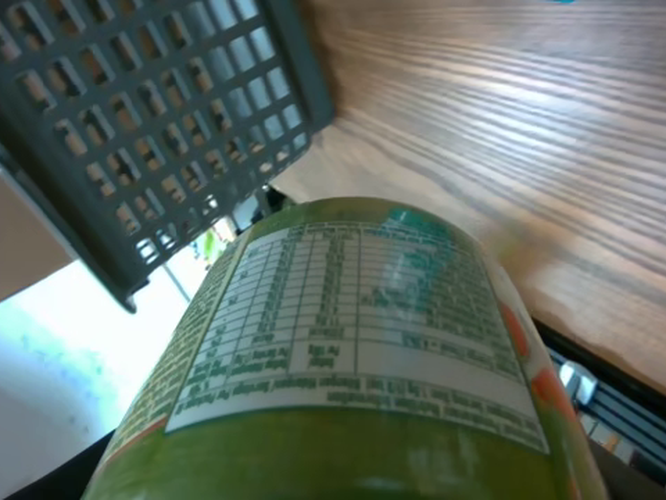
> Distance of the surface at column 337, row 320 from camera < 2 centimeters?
Nope.
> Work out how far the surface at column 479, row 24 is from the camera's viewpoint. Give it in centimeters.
26.6
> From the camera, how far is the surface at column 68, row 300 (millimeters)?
1826
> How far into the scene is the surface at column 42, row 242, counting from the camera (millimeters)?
492
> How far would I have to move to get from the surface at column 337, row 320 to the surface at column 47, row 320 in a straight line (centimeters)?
207.9
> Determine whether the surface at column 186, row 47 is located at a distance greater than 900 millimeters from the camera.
Nope.
